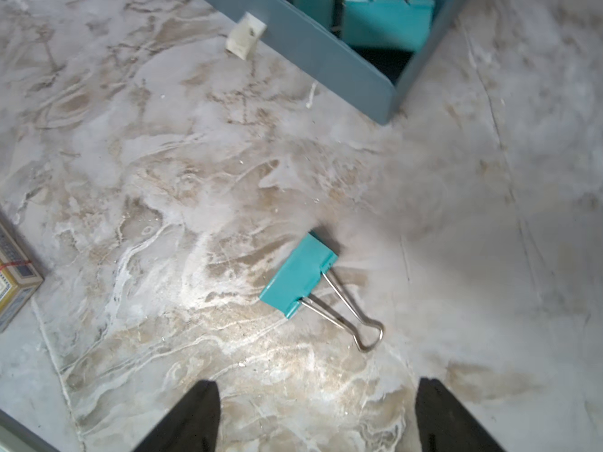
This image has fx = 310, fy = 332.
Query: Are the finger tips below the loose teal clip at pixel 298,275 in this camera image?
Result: yes
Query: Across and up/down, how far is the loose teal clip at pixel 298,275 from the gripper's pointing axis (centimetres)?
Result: left: 1.5 cm, down: 2.7 cm
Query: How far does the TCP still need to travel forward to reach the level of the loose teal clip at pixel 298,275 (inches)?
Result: around 3.7 in
